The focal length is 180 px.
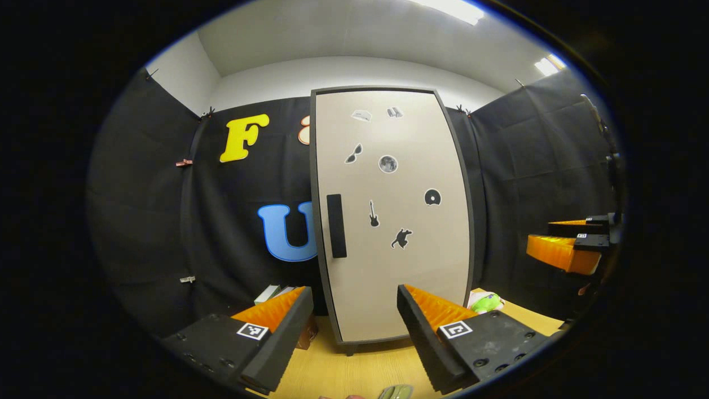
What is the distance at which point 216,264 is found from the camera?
27.43 inches

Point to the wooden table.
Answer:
(354, 371)

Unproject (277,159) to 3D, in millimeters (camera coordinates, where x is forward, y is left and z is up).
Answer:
(844, 391, 231)

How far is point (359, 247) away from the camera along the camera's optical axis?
15.44 inches

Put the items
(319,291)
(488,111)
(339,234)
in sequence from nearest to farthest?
(339,234) < (319,291) < (488,111)

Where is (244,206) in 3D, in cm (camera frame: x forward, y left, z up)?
(78.0, 54.7, -3.6)

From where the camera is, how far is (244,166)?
80.6 centimetres

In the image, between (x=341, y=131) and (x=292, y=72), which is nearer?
(x=341, y=131)

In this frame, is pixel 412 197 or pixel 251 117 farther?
pixel 251 117

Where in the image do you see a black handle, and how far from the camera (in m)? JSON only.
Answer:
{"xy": [336, 225], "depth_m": 0.370}

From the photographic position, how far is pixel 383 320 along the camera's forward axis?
1.217 feet

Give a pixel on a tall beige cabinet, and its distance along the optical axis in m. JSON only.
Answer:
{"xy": [391, 223], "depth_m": 0.398}

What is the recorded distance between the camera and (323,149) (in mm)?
422

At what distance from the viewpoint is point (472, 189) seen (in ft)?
3.420

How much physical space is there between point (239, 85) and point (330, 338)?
1.797 m

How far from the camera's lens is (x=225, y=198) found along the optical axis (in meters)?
0.767

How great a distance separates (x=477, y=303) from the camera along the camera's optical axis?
473 mm

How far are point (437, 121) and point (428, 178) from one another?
0.203 metres

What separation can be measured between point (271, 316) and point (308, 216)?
2.502 ft

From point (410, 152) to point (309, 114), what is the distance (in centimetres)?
29.6
